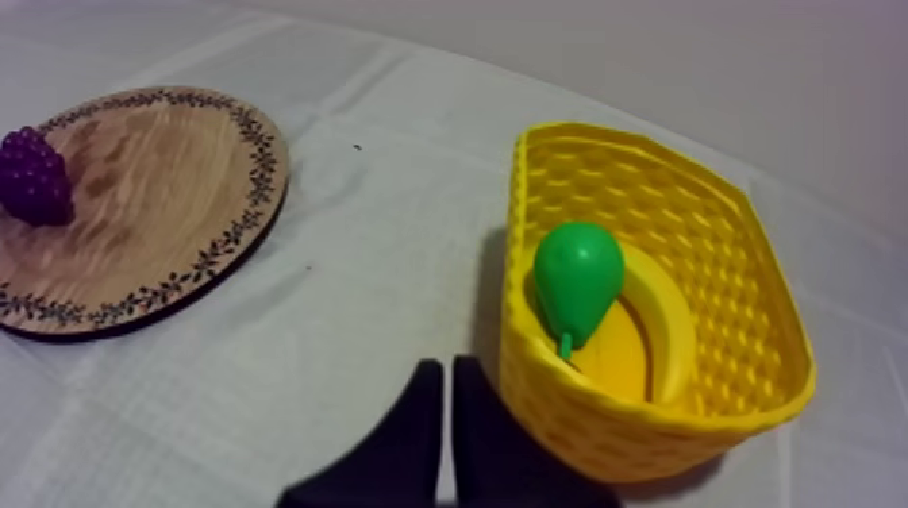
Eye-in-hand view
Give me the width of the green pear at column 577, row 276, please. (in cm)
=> ~5.6 centimeters
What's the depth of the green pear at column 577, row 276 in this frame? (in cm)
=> ~31.4 centimeters
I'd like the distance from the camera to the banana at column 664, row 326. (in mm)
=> ~342 millimeters
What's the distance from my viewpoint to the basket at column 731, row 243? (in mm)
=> ~343 millimeters
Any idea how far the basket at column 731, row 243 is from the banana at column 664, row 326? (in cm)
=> ~7.9 centimeters
